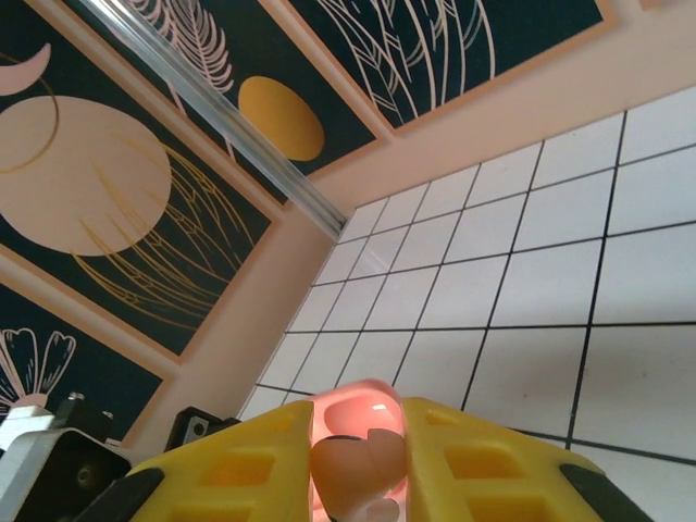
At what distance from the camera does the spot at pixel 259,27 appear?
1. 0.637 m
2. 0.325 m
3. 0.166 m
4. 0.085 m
1
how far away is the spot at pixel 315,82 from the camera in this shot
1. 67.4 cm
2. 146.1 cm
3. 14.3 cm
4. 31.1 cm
1
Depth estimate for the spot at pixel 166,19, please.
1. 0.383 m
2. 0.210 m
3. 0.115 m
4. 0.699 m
4
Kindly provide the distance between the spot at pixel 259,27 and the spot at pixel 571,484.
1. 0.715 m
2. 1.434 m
1
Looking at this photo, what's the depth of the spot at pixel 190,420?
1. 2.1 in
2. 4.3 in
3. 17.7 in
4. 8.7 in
4
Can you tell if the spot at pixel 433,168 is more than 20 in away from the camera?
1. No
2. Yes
2
